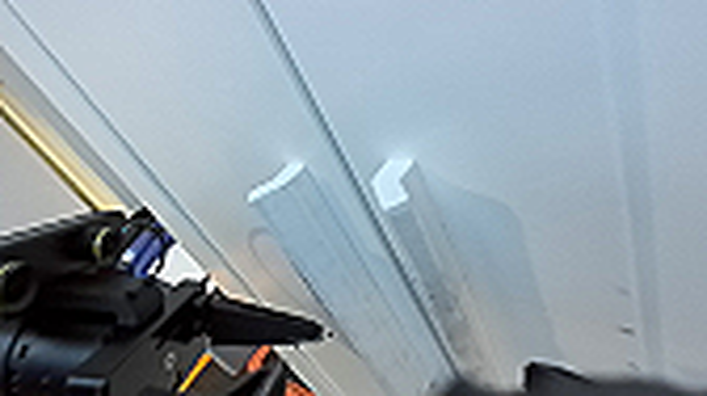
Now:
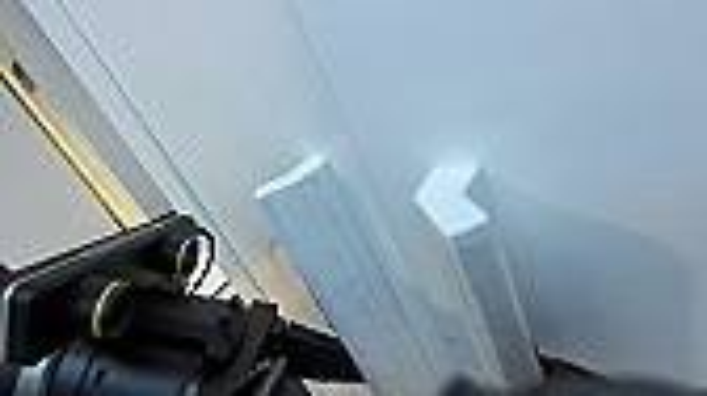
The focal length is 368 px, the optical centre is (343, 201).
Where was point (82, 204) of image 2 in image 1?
[59, 201]
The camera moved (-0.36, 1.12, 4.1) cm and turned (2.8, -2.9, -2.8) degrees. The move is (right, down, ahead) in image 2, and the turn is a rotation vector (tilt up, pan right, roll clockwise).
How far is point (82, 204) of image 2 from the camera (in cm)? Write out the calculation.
In image 1: (59, 201)
Lens distortion: small
Without the rotation = (59, 201) rotated by (-2.8, 2.9, 2.8) degrees = (87, 206)
Disparity in x = 87 - 82 = 5 px, too small to triangulate
Estimated depth ≈ 185.0 cm
